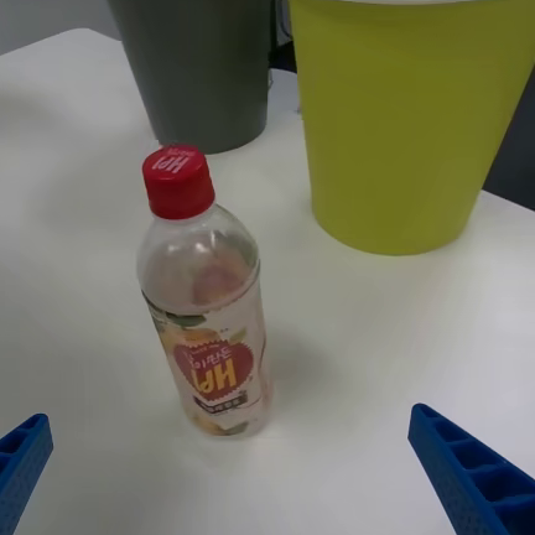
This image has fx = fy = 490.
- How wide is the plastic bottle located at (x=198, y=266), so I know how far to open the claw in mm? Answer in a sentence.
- The plastic bottle located at (x=198, y=266) is roughly 60 millimetres across.
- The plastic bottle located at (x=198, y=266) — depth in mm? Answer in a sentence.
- The camera sees the plastic bottle located at (x=198, y=266) at a depth of 241 millimetres.
